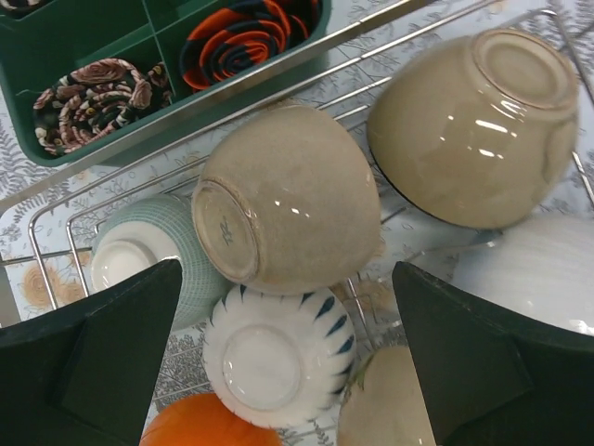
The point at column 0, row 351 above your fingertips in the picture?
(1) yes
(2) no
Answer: (2) no
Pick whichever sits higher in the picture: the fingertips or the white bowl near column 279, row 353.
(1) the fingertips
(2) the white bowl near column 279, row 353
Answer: (1) the fingertips
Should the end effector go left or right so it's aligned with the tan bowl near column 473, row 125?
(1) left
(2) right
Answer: (2) right
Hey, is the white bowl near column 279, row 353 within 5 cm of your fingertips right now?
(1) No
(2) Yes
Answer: (1) No
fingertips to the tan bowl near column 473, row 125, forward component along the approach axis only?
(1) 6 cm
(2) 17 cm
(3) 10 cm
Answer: (1) 6 cm
